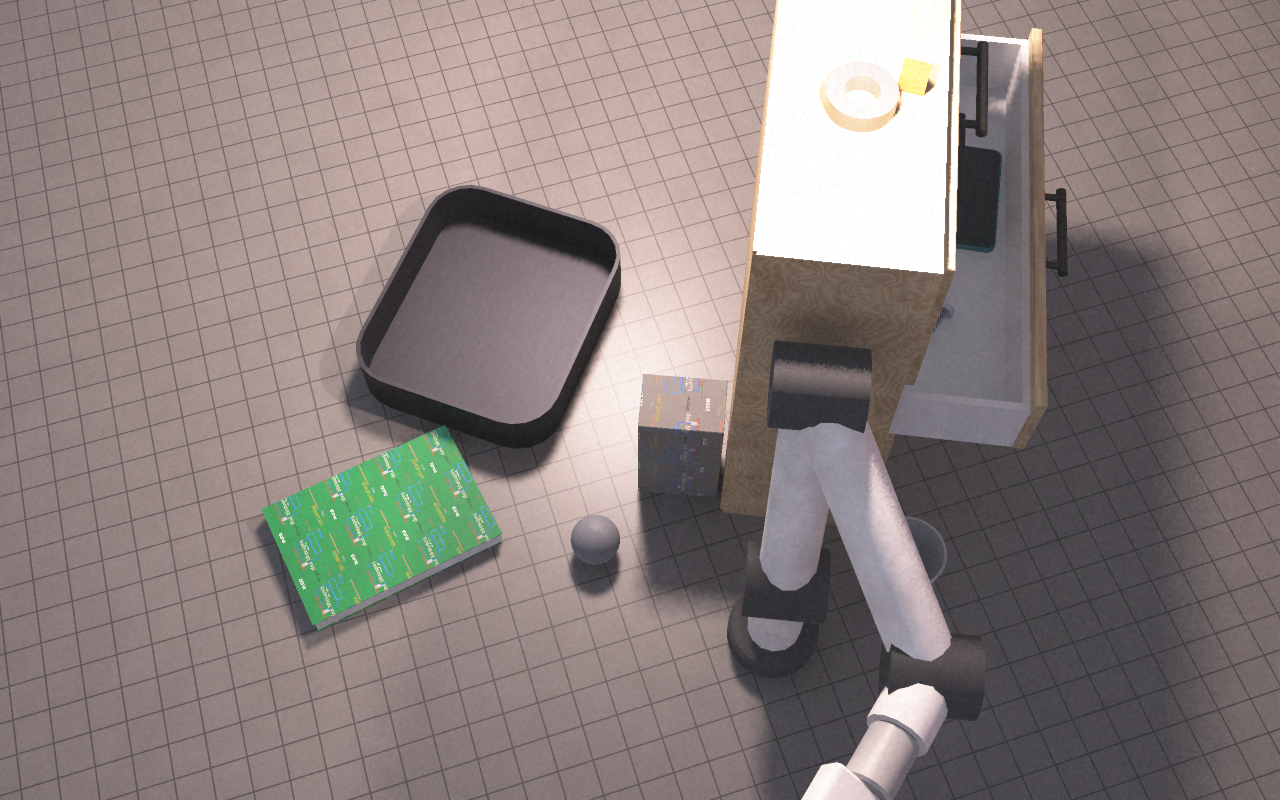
(1) The box at <681, 434> vs the spot at <1089, 181>: is the first one nearer the camera?
Solution: Yes.
(2) What distance separates the book at <381, 527> from the camera? Report lengths in feet.
Solution: Roughly 5.3 feet.
(3) I want to know how far the bin at <491, 316> is from the camera. Report lengths in feet.
Solution: Roughly 5.8 feet.
(4) what depth is the spot at <594, 331> at
Report lengths in feet.
Solution: Roughly 5.7 feet.
(5) How much distance separates the camera from the spot at <1011, 544>? Report lengths in feet.
Solution: Roughly 5.4 feet.
